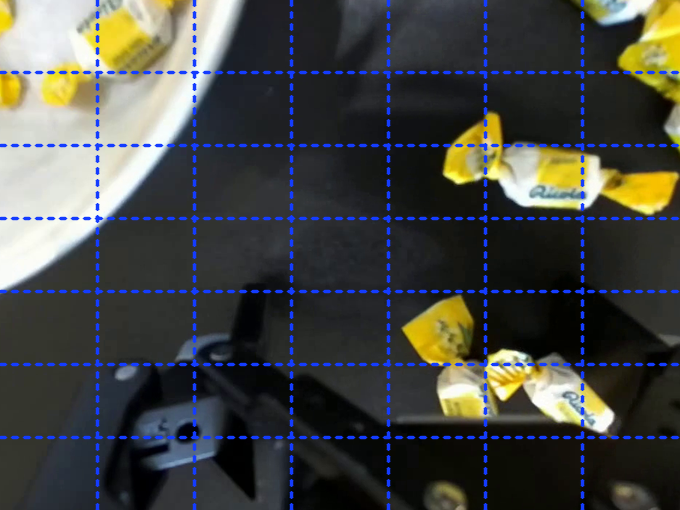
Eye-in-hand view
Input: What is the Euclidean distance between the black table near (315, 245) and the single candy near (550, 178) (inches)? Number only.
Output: 2.7
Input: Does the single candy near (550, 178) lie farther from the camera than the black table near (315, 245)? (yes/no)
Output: No.
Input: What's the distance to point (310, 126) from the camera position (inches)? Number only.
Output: 6.0
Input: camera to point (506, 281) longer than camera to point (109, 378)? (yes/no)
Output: Yes.
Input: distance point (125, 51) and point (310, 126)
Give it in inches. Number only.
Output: 2.0
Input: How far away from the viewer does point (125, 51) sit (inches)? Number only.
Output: 5.0
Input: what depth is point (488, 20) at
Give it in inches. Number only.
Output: 5.5
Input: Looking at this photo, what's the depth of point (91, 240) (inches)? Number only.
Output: 6.6
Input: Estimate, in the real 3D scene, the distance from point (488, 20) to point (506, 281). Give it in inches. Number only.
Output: 2.9
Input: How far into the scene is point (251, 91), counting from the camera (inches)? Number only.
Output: 5.9
